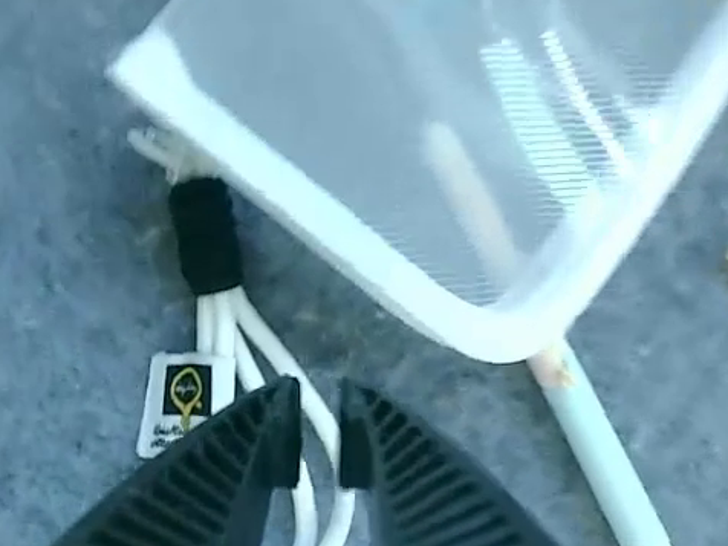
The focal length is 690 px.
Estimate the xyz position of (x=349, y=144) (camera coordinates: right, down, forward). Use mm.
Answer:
(-4, -37, 197)

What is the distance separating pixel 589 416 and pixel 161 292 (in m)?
0.121

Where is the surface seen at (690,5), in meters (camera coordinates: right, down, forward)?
(0.098, -0.080, 0.209)

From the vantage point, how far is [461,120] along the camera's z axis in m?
0.200

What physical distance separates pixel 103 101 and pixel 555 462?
163 mm

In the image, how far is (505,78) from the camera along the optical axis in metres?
0.203

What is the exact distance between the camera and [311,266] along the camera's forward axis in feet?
0.637

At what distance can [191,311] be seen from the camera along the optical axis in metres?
0.191

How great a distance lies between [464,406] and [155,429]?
0.084 meters

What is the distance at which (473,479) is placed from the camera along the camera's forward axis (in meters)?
0.100

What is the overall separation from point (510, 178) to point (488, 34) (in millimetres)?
45

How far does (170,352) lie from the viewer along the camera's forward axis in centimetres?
18.9

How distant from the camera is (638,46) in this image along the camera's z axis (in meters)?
0.206

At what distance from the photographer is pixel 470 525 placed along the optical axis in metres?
0.091

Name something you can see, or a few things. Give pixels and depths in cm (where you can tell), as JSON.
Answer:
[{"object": "pale pen", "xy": [598, 458], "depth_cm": 18.4}, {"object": "white cable", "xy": [224, 357]}]

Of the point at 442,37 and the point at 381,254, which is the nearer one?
the point at 381,254

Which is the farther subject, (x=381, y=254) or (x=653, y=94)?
(x=653, y=94)
